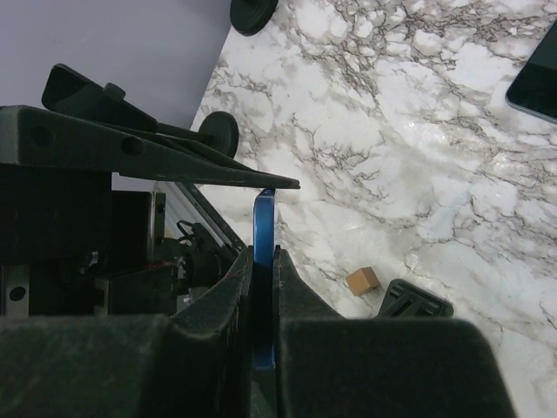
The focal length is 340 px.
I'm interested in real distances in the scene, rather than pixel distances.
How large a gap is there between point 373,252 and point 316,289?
0.101 metres

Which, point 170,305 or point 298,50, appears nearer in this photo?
point 170,305

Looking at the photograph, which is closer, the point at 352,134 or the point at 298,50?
the point at 352,134

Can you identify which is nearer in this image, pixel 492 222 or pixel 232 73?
pixel 492 222

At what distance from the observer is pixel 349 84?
1.472 feet

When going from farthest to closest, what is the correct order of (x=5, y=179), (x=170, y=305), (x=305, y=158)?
(x=305, y=158), (x=170, y=305), (x=5, y=179)

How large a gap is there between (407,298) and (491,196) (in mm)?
130

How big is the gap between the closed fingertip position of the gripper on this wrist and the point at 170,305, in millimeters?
96

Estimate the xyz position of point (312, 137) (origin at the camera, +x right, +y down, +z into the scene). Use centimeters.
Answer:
(4.4, -10.5, 48.6)

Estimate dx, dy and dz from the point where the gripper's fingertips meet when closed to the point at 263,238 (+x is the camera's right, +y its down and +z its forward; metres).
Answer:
(0.000, -0.010, -0.024)

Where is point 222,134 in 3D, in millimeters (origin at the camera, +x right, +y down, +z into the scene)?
(-103, -134, 602)

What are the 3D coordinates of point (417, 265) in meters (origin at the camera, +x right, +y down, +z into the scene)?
(0.150, 0.060, 0.374)

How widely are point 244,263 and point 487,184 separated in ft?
1.001

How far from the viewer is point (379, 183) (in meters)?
0.412

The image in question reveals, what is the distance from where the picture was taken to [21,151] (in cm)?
11.9

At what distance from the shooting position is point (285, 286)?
99 millimetres

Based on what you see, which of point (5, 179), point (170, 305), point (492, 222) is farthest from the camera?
point (492, 222)

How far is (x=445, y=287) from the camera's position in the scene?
353 millimetres

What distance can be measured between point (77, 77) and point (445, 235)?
48.7cm

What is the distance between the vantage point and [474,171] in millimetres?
341

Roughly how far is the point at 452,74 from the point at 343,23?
0.176 metres

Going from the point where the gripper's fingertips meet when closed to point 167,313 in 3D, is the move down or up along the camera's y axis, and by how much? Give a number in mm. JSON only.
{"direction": "down", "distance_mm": 44}

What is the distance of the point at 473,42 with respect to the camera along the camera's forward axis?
0.349 m

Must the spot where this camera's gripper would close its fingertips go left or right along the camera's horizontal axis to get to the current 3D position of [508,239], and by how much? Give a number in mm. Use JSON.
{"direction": "right", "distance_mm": 220}

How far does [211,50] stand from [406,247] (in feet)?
1.785

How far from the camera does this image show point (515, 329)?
31.0 centimetres

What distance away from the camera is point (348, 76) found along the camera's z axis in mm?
450
